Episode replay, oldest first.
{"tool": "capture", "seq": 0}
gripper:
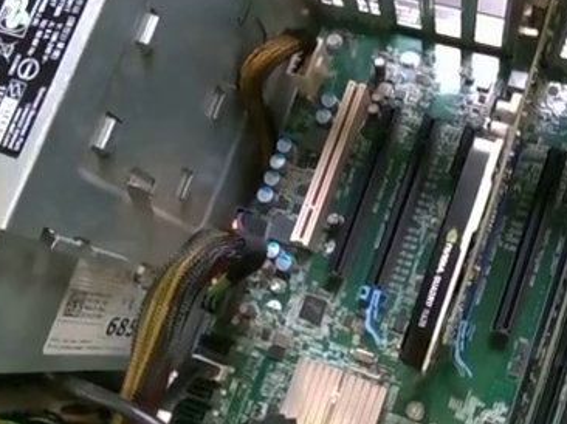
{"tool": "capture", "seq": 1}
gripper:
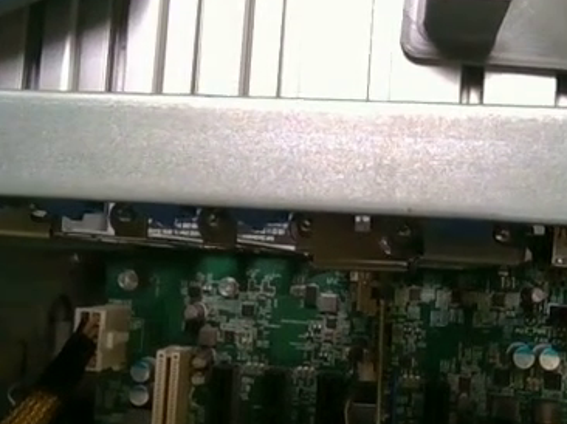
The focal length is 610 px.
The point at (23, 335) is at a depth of 21.5 cm.
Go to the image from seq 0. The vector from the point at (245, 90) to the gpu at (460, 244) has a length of 12.0 cm.
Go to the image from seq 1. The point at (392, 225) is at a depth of 12.4 cm.
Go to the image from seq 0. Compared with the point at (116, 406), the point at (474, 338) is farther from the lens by 5.1 cm.
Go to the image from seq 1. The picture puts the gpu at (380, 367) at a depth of 22.6 cm.
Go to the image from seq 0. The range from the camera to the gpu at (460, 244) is 21.4 cm.
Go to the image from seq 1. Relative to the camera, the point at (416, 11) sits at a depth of 25.7 cm.
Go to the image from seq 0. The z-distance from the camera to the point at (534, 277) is 27.3 cm.
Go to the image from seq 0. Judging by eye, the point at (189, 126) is 25.7 cm from the camera.
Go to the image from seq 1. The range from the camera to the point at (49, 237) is 14.4 cm.
